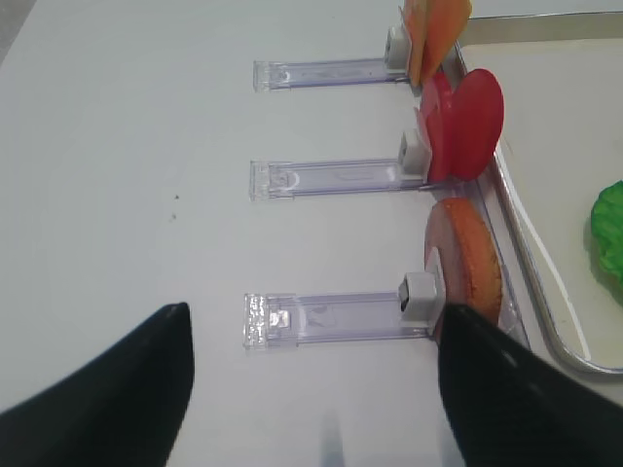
- From where this photo was taken, how far away is the spot at column 255, row 421?
A: 29.6 cm B: 62.9 cm
- A
- Say the depth of the spot at column 342, row 55.
A: 12.7 cm B: 50.3 cm C: 25.3 cm D: 99.8 cm
- B
- How far back from the lens is the spot at column 79, row 197?
A: 17.7 cm B: 40.5 cm C: 61.3 cm D: 26.8 cm
- B
- At what distance from the camera does the spot at column 217, row 449 appear?
A: 28.8 cm B: 42.4 cm C: 62.4 cm D: 91.9 cm
- A
- closer to camera: the spot at column 508, row 32 or the spot at column 427, row 347?
A: the spot at column 427, row 347 B: the spot at column 508, row 32
- A
- Distance of the spot at column 135, row 92 from the lens?
A: 48.2 cm B: 28.2 cm
- A
- Tell me how far it is between the spot at column 508, row 32 and the spot at column 135, row 92.
A: 20.8 cm B: 6.1 cm C: 11.3 cm D: 38.5 cm
- D
